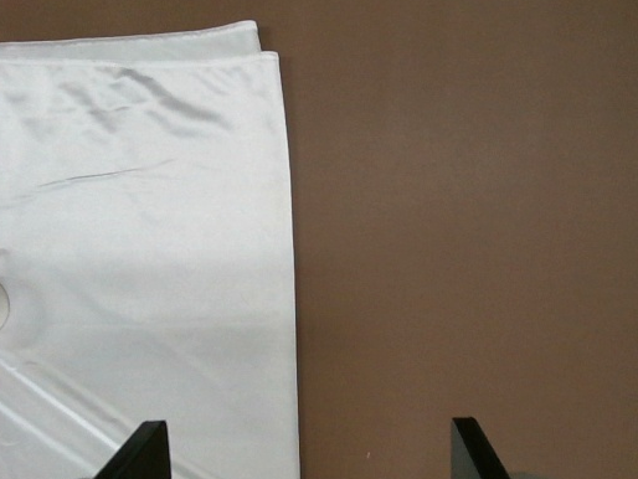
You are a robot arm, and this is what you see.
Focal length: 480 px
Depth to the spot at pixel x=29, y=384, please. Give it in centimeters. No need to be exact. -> 65 centimeters
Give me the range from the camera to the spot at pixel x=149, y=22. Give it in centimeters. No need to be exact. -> 61 centimeters
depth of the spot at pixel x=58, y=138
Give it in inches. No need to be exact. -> 25 inches
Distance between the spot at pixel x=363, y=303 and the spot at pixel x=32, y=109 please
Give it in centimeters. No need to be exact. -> 49 centimeters
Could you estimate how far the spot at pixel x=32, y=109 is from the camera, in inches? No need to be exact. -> 25 inches
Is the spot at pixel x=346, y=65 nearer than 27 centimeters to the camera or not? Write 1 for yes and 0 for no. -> 0
